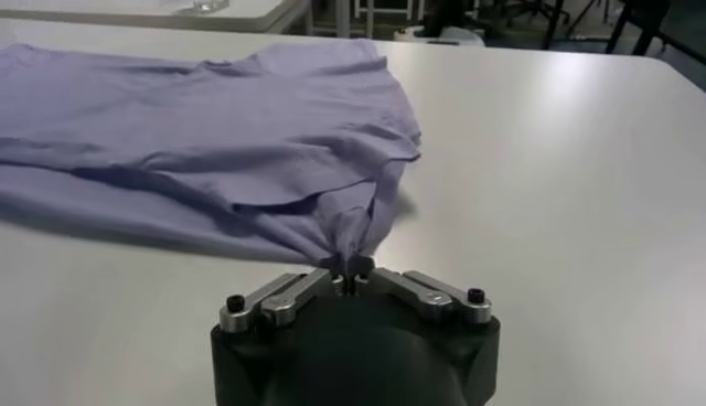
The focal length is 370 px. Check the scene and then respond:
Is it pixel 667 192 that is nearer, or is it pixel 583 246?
pixel 583 246

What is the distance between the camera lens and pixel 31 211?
11.28 inches

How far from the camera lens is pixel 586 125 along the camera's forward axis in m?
0.350

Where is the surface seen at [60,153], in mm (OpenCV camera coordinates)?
(-260, -47, 318)

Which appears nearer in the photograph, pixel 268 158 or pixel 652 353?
pixel 652 353

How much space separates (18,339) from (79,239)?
7.0cm

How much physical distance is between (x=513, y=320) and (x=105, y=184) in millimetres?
319

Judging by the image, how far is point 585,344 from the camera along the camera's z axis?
0.190 metres

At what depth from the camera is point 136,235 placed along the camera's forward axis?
0.274 metres

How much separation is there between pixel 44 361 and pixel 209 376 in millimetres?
89

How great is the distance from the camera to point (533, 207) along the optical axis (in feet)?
0.873

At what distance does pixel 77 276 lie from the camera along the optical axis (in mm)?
224

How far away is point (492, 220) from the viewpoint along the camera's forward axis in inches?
10.16

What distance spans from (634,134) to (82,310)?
0.455 meters

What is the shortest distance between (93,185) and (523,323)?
33.2 centimetres

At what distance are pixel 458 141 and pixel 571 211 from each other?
115 mm

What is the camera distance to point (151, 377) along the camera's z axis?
0.601 ft

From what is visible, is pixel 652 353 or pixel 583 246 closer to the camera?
pixel 652 353

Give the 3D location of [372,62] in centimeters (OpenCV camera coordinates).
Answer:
(1.9, -17.6, 44.3)

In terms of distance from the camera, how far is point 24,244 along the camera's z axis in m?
0.247

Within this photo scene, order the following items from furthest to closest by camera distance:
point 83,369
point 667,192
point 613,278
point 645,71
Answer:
point 645,71, point 667,192, point 613,278, point 83,369

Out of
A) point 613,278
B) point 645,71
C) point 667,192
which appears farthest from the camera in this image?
point 645,71

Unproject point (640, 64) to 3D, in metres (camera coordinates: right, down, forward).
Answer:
(0.359, -0.180, 0.459)
